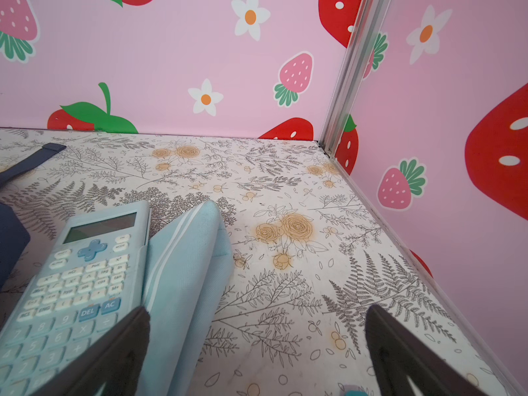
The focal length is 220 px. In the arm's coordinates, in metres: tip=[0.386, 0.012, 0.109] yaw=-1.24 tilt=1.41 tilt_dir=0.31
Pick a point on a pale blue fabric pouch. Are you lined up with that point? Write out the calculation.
Pale blue fabric pouch: at (191, 274)
Spot straight below the gripper: (237, 395)
Gap right in the image ≈ -0.037 m
Gap up in the image ≈ 0.042 m
Image right, in the arm's axes = (cos(yaw), sin(yaw)) = (cos(-1.24), sin(-1.24)) = (0.325, -0.946)
Image up, in the arm's axes = (-sin(yaw), cos(yaw)) = (0.946, 0.325)
Move = gap right × image right + gap up × image up = -0.037 × (0.325, -0.946) + 0.042 × (0.946, 0.325) = (0.028, 0.049) m
New position = tip + move = (0.386, 0.012) + (0.028, 0.049) = (0.414, 0.061) m
Length of the move = √(0.028² + 0.049²) = 0.056 m
Lined up (within 0.02 m)? 0.056 ≥ 0.02, so no
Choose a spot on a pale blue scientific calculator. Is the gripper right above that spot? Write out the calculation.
Pale blue scientific calculator: at (81, 284)
Spot straight below the gripper: (237, 395)
Gap right in the image ≈ -0.118 m
Gap up in the image ≈ 0.047 m
Image right, in the arm's axes = (cos(yaw), sin(yaw)) = (cos(-1.24), sin(-1.24)) = (0.325, -0.946)
Image up, in the arm's axes = (-sin(yaw), cos(yaw)) = (0.946, 0.325)
Move = gap right × image right + gap up × image up = -0.118 × (0.325, -0.946) + 0.047 × (0.946, 0.325) = (0.006, 0.127) m
New position = tip + move = (0.386, 0.012) + (0.006, 0.127) = (0.392, 0.139) m
Length of the move = √(0.006² + 0.127²) = 0.127 m
Lined up (within 0.02 m)? 0.127 ≥ 0.02, so no
